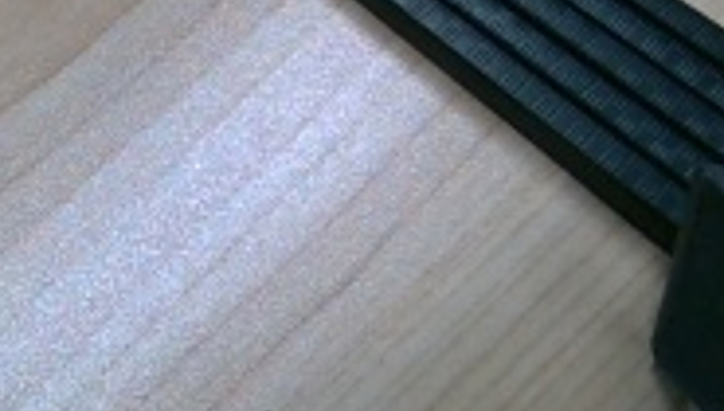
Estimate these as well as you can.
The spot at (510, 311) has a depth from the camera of 10.2 cm.
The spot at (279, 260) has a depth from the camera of 9.9 cm.
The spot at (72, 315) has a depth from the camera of 9.1 cm.
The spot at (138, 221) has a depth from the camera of 9.7 cm.
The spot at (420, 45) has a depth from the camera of 11.3 cm.
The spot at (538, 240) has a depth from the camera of 10.7 cm.
